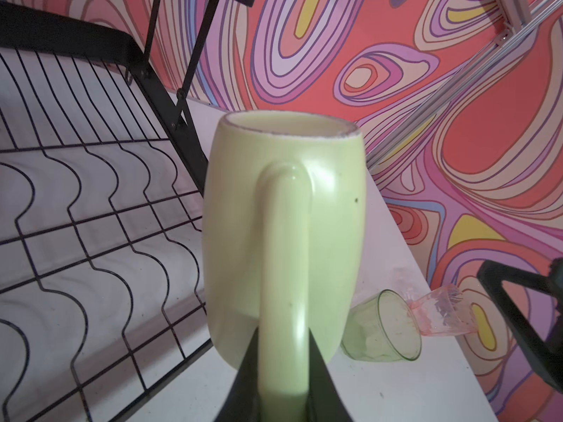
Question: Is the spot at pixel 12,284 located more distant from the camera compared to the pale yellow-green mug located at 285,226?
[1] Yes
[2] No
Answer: 1

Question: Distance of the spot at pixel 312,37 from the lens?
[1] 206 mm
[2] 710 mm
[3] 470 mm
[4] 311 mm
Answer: 3

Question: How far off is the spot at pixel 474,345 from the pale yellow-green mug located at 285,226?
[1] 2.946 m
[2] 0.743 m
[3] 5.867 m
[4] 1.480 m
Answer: 2

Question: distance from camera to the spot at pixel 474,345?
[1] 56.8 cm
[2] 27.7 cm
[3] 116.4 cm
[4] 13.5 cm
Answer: 1

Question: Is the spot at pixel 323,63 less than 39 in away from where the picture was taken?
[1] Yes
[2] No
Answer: 1

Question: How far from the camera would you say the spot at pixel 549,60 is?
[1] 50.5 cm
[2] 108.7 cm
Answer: 1

